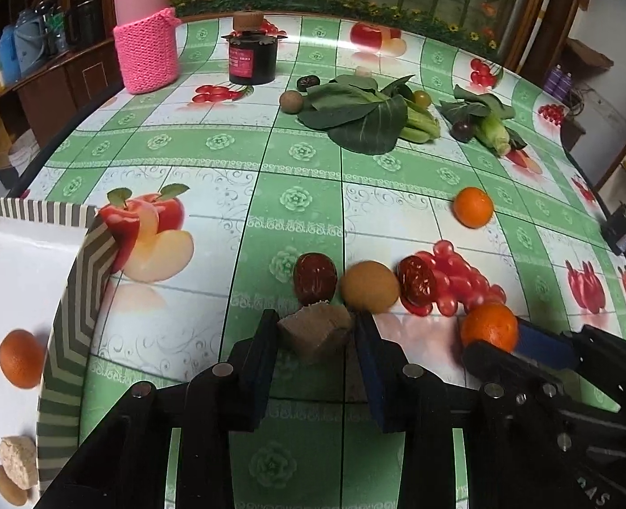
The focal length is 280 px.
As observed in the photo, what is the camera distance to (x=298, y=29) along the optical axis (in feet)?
1.06

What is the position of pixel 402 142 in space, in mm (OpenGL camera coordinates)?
(82, 104, -233)

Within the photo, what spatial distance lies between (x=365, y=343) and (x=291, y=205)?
0.337ft

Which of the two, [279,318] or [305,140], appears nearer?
[279,318]

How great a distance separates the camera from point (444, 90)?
1.140ft

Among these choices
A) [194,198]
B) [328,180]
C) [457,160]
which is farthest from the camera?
[457,160]

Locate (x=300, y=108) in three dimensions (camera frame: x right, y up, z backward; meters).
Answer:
(-0.012, 0.134, -0.229)

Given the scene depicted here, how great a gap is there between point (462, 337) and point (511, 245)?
0.11 m

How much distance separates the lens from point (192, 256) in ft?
0.47

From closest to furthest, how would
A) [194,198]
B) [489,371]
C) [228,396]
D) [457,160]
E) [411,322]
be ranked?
[228,396], [489,371], [411,322], [194,198], [457,160]

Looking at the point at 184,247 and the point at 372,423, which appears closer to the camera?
the point at 372,423

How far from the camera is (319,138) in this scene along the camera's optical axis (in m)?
0.21

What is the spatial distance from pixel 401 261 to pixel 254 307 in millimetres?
81

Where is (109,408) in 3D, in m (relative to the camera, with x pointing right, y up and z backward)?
(-0.098, -0.074, -0.090)

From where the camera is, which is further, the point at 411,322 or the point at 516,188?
the point at 516,188

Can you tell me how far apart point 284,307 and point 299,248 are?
0.118 feet

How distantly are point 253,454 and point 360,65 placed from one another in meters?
0.45

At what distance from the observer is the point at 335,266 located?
0.494ft

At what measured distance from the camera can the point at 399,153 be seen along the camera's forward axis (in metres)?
0.22

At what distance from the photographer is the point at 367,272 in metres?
0.13

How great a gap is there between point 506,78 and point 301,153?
0.44m

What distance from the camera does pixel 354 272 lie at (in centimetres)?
13.0

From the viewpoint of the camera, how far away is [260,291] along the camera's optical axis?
137 mm
